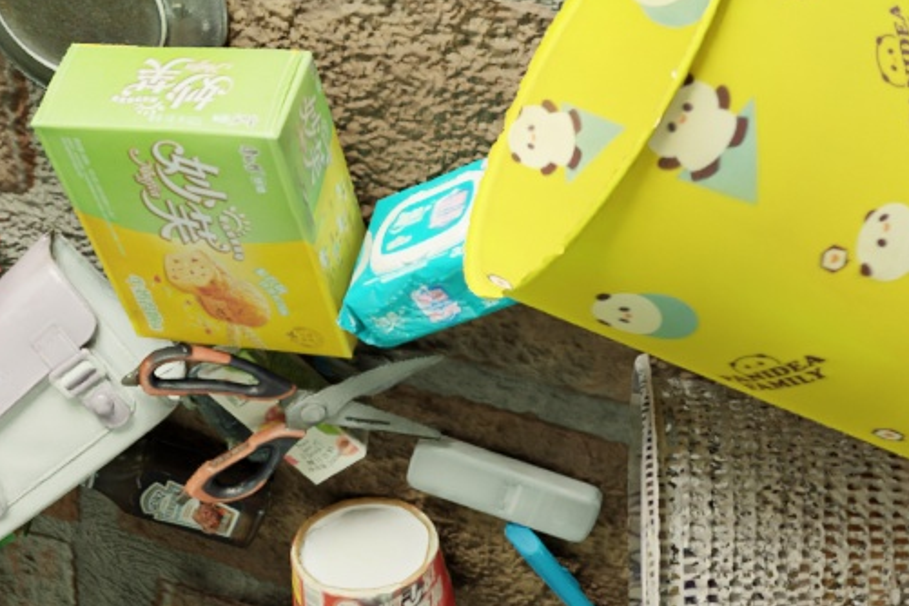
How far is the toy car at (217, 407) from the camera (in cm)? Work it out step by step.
Edges: (191, 365), (231, 447)
True size across the view ≈ 6.6 cm
Size in the image = √((231 − 191)² + (447 − 365)²) = 91 px
Focal length ≈ 1660 px
Depth = focal length × true size / size in the image = 1660 × 6.6 / 91 = 120.4 cm
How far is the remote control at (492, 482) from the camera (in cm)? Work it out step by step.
Edges: (411, 457), (597, 519)
True size across the view ≈ 13.9 cm
Size in the image = √((597 − 411)² + (519 − 457)²) = 196 px
Depth = focal length × true size / size in the image = 1660 × 13.9 / 196 = 117.7 cm
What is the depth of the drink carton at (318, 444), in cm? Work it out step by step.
Edges: (238, 349), (364, 458)
True size across the view ≈ 11.7 cm
Size in the image = √((364 − 238)² + (458 − 349)²) = 167 px
Depth = focal length × true size / size in the image = 1660 × 11.7 / 167 = 116.3 cm
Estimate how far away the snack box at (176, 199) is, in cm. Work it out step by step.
Edges: (68, 199), (357, 199)
True size across the view ≈ 17.7 cm
Size in the image = 357 − 68 = 289 px
Depth = focal length × true size / size in the image = 1660 × 17.7 / 289 = 101.7 cm
